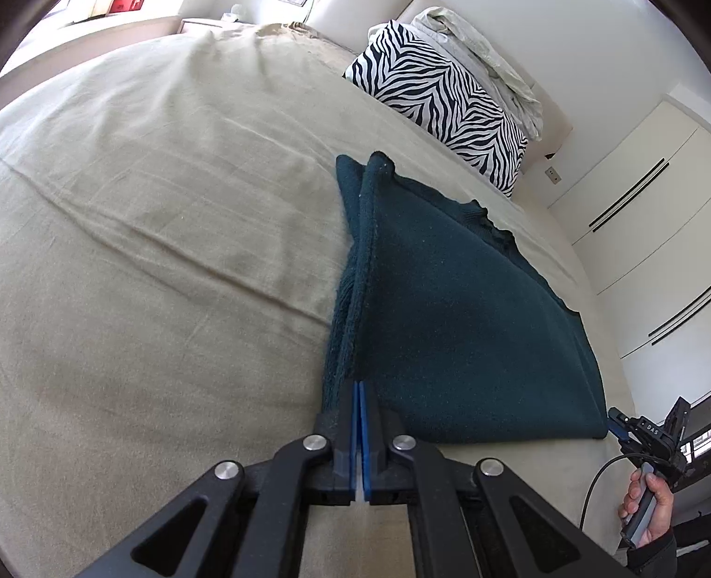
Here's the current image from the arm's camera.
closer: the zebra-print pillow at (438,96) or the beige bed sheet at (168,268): The beige bed sheet.
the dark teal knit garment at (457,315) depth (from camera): 0.192m.
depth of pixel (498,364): 0.192m.
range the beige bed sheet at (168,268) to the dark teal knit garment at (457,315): 0.180m.
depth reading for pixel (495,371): 0.186m.
